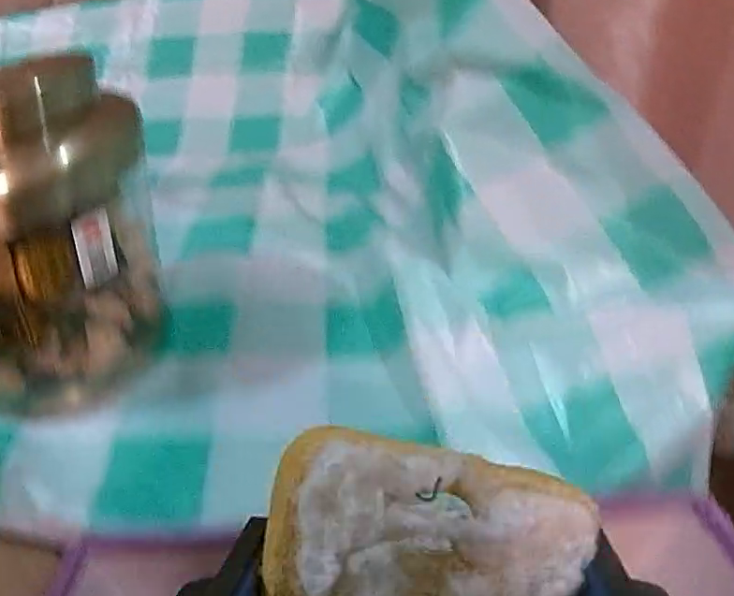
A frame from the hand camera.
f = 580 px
| the surface at (x=335, y=443) vs the checked tablecloth at pixel (x=267, y=77) closest | The surface at (x=335, y=443). |
| Euclidean the surface at (x=583, y=337)–the surface at (x=335, y=443) | 24.2 centimetres. |
| lens-to-surface at (x=583, y=337) distance | 30.3 centimetres. |
